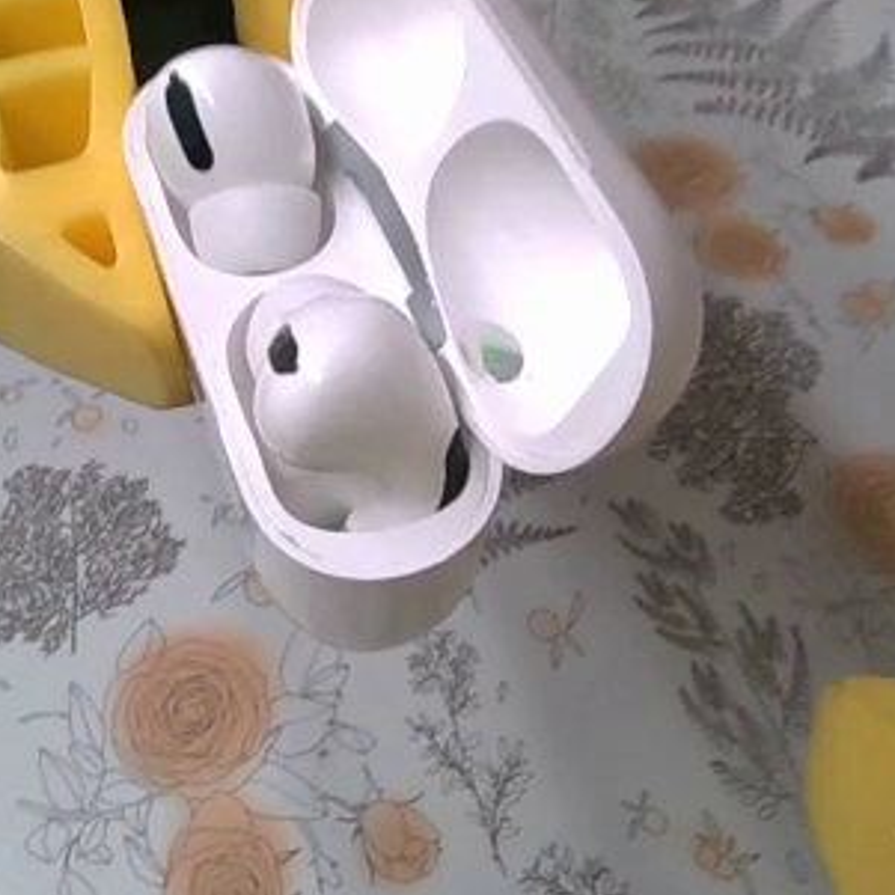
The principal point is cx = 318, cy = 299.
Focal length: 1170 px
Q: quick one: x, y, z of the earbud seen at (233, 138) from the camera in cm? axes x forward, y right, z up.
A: (10.4, -0.8, 1.4)
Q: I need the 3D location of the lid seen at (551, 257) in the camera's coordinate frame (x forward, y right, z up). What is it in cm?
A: (9.0, 1.8, 0.3)
